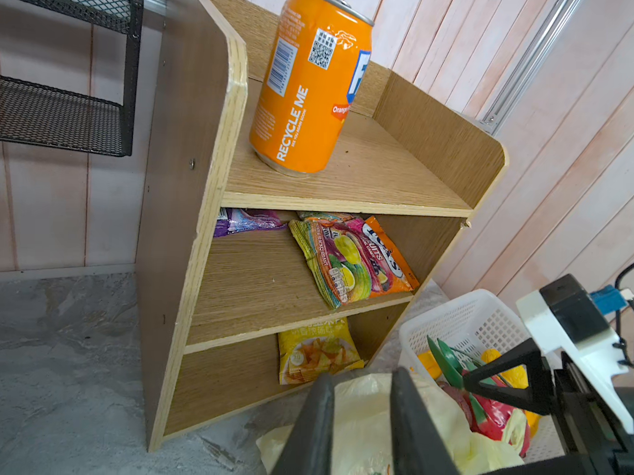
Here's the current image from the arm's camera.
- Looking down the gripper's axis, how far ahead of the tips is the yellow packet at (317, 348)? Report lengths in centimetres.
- Approximately 27.1 cm.
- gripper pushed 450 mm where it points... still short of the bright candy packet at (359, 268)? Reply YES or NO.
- NO
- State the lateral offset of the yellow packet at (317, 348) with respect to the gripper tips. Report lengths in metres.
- 0.063 m left.
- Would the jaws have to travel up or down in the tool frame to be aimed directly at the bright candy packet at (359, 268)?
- Down.
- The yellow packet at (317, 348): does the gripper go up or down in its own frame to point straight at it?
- Down.
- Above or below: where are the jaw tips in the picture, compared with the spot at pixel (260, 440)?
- Above.
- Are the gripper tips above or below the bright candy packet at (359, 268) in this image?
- Below.
